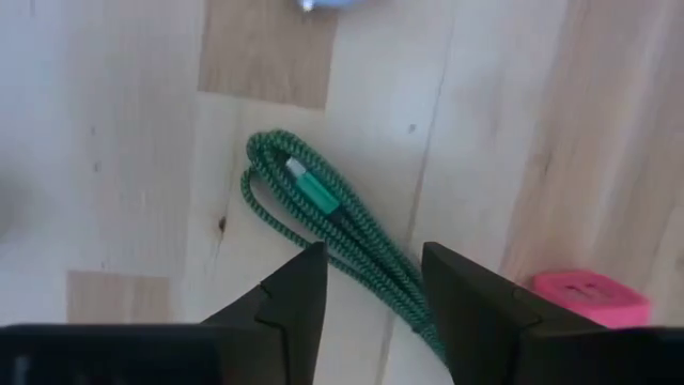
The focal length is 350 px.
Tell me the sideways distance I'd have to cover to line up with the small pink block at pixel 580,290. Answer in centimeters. right: 8.8 cm
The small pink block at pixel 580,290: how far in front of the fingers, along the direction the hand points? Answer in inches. 1.0 in
